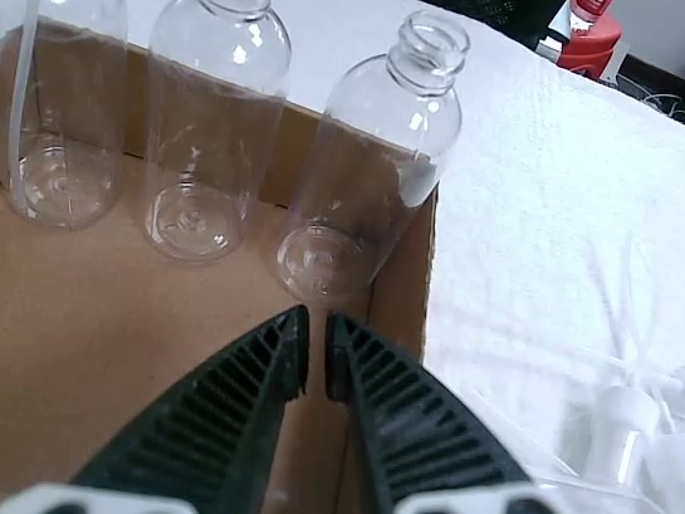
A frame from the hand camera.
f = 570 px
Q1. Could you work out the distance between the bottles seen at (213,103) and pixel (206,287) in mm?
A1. Approx. 82 mm

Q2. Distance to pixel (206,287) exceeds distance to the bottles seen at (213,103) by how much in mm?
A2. Approx. 55 mm

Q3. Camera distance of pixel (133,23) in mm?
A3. Approx. 322 mm

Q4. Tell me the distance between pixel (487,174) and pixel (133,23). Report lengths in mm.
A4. Approx. 221 mm

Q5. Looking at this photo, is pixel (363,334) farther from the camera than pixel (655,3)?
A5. No

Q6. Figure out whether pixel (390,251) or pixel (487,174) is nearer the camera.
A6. Pixel (390,251)

